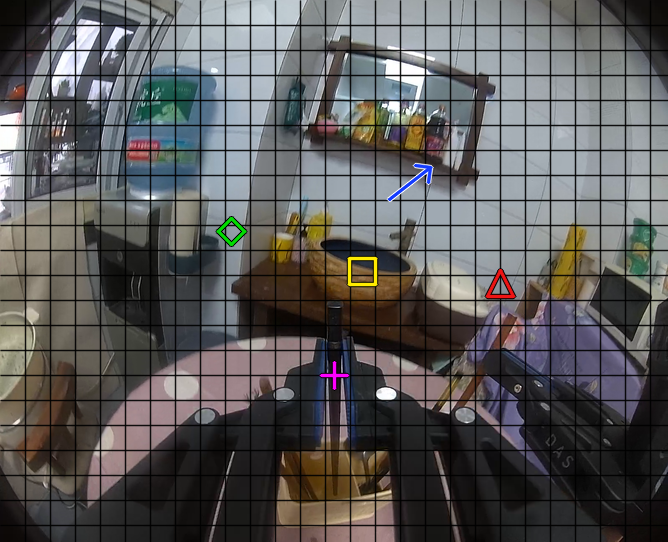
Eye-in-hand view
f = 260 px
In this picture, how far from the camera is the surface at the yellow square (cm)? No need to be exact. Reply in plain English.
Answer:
About 75cm from the camera.
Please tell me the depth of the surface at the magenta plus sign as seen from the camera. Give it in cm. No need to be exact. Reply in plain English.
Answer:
12cm.
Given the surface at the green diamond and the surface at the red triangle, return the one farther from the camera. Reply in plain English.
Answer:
The surface at the red triangle, it's more distant.
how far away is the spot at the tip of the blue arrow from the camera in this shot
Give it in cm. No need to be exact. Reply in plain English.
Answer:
Looks like 99cm.
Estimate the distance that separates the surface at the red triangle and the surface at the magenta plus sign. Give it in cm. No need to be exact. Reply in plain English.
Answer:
Around 131cm.
